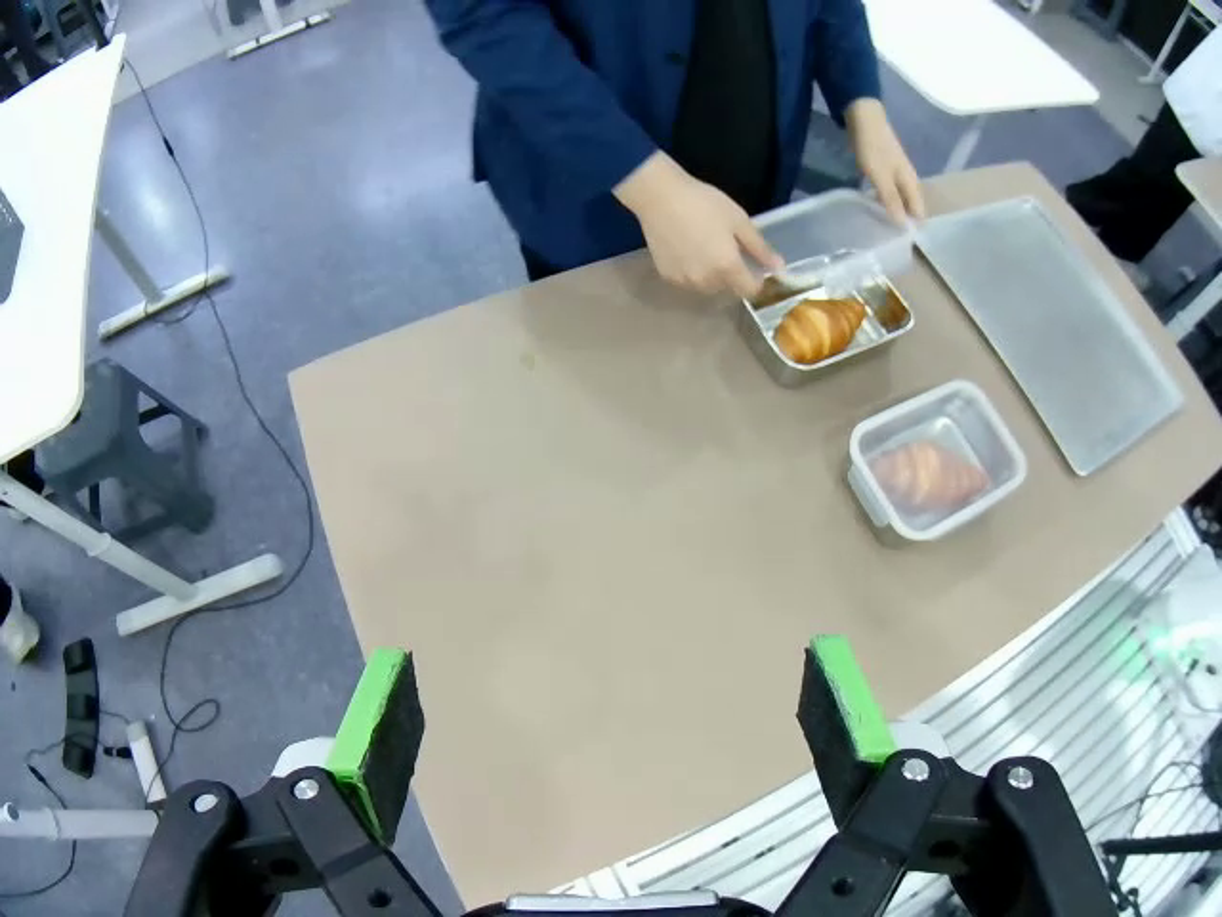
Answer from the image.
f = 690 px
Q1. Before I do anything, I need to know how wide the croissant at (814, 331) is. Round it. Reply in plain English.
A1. Around 7 centimetres, I'd say.

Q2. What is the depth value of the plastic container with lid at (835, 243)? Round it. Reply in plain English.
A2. The plastic container with lid at (835, 243) sits about 75 centimetres away.

